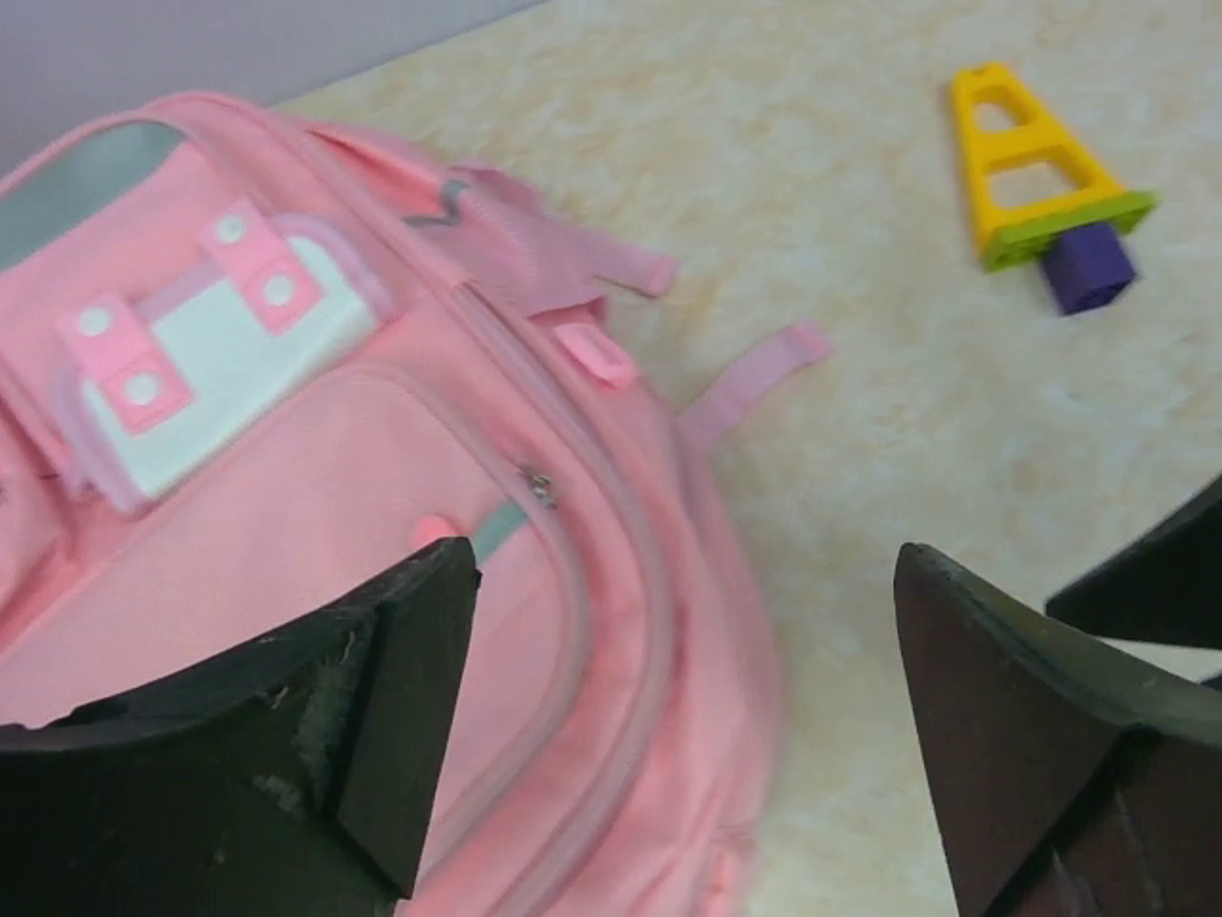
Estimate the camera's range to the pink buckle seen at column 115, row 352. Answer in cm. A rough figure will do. roughly 29 cm
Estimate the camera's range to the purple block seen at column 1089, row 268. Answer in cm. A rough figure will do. roughly 45 cm
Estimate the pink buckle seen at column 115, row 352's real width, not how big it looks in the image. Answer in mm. roughly 25 mm
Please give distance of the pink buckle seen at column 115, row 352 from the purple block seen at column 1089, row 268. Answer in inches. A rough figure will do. roughly 18 in
